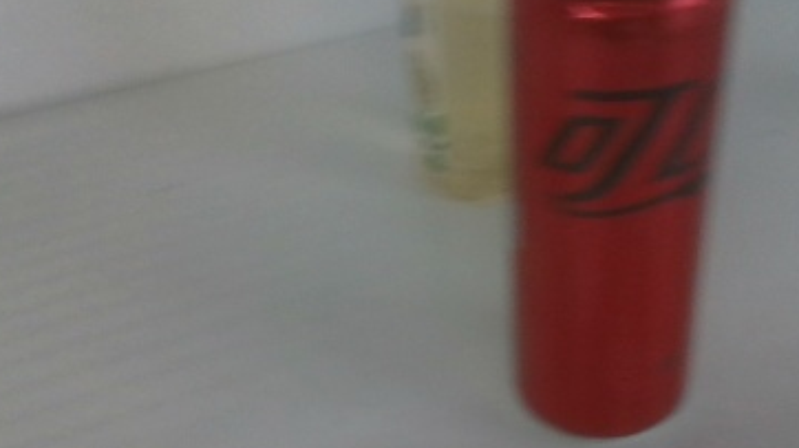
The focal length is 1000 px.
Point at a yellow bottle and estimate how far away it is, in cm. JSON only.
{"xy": [460, 60], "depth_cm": 38.9}
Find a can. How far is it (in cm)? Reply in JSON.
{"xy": [623, 168], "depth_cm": 24.0}
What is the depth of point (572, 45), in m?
0.223
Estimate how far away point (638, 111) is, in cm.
23.0
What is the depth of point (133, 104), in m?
0.543
